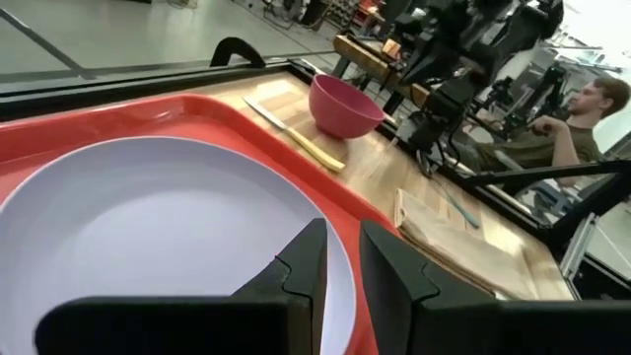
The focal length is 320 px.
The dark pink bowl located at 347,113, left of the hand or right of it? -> Right
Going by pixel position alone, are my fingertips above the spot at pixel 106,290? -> Yes
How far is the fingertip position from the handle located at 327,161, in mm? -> ~387 millimetres
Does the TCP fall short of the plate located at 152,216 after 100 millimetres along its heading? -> Yes
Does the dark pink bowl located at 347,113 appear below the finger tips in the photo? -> No
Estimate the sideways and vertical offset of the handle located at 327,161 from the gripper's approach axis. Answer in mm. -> Right 4 millimetres; down 85 millimetres
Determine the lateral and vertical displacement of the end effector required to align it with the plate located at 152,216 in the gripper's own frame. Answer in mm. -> Left 150 millimetres; down 65 millimetres
